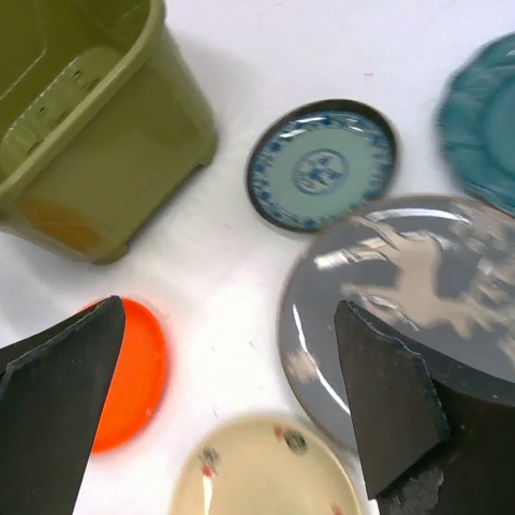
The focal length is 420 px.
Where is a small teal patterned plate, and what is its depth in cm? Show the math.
Location: (323, 161)
Edge pixels: (251, 201), (389, 124)
Apparent span = √((389 - 251)² + (201 - 124)²) = 158 px
True span ≈ 14.9 cm
Depth = focal length · true span / apparent span = 420 · 14.9 / 158 = 39.6 cm
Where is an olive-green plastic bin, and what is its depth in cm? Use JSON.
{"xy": [20, 118], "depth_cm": 63.9}
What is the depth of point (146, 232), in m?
0.483
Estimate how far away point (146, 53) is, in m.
0.345
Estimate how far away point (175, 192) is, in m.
0.488
